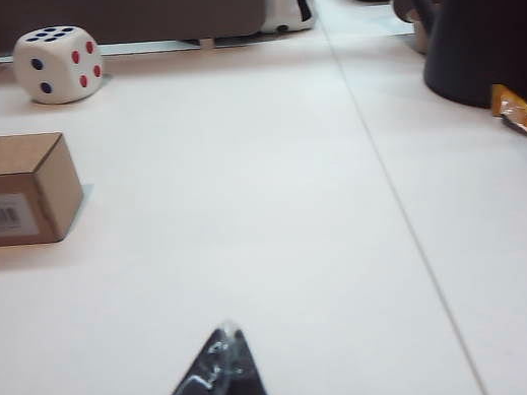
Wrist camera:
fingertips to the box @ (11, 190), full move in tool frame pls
It's 7.4 in to the left, 4.9 in down and 8.4 in forward in the gripper's frame.
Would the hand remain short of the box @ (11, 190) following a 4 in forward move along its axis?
Yep
